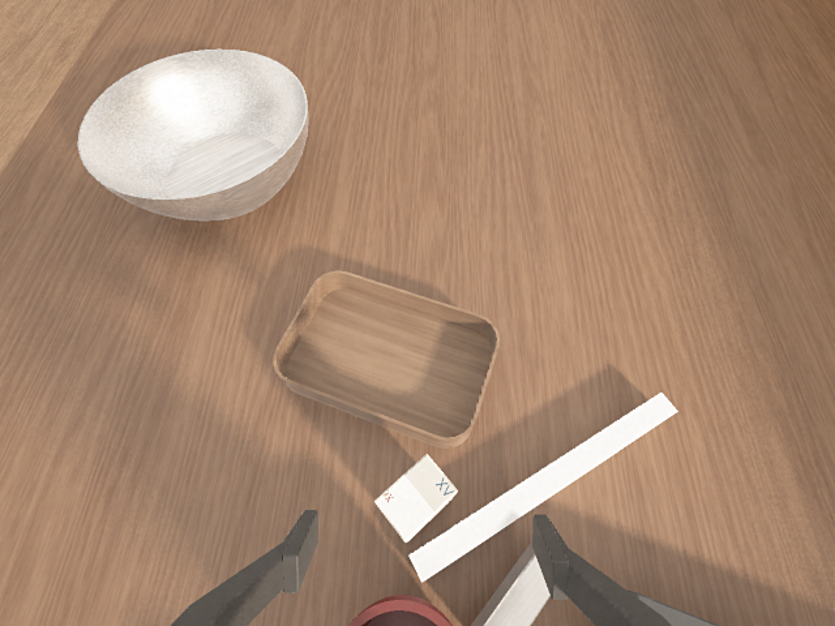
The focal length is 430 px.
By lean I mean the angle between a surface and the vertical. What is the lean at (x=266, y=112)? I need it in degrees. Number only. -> 37
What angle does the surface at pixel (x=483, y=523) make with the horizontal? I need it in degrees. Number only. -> 0
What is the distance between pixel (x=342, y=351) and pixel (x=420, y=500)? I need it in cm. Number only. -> 13.1
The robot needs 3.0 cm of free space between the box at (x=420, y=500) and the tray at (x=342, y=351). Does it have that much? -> No
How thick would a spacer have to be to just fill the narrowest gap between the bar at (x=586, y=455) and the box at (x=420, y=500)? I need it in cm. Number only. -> 0.6
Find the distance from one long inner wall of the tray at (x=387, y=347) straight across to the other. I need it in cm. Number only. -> 8.3
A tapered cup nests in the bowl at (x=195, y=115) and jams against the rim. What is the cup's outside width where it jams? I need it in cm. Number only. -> 16.3
